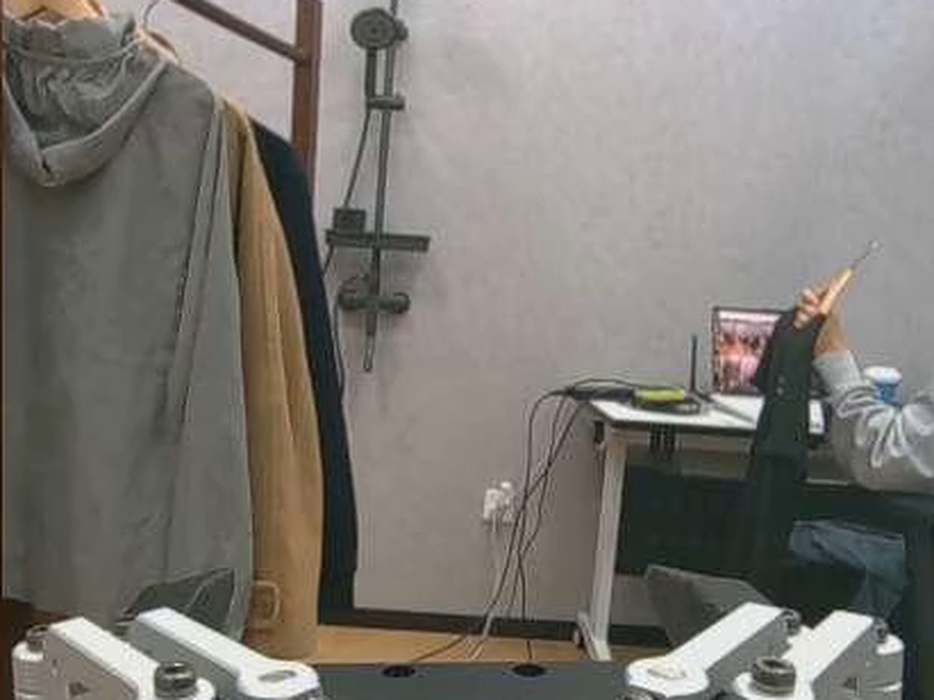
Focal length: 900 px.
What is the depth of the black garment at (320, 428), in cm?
114.6
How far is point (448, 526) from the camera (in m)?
2.554
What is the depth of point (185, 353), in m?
0.969
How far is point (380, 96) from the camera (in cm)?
234.9
